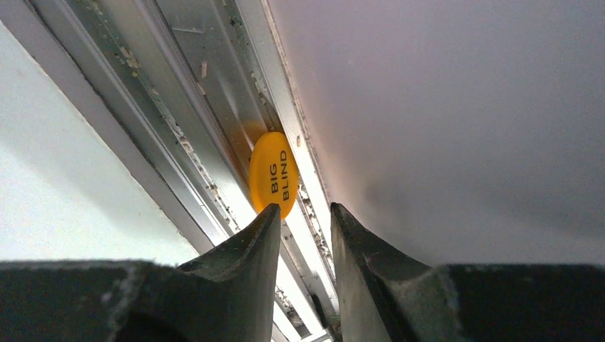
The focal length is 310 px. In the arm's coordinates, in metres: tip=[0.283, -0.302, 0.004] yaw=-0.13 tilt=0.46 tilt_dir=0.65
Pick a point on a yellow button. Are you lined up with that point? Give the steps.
Yellow button: pixel (274, 170)
Going straight down, the gripper lands at: (289, 180)
Offset right in the image ≈ -0.009 m
Offset up in the image ≈ 0.009 m
Image right, in the arm's axes = (cos(yaw), sin(yaw)) = (cos(-0.13), sin(-0.13)) = (0.992, -0.130)
Image up, in the arm's axes = (-sin(yaw), cos(yaw)) = (0.130, 0.992)
Move = offset right × image right + offset up × image up = -0.009 × (0.992, -0.130) + 0.009 × (0.130, 0.992) = (-0.008, 0.010) m
Target = tip + move = (0.283, -0.302) + (-0.008, 0.010) = (0.275, -0.292) m
Distance to move = √((-0.008)² + 0.010²) = 0.013 m
Lined up (within 0.02 m)? 0.013 < 0.02, so yes
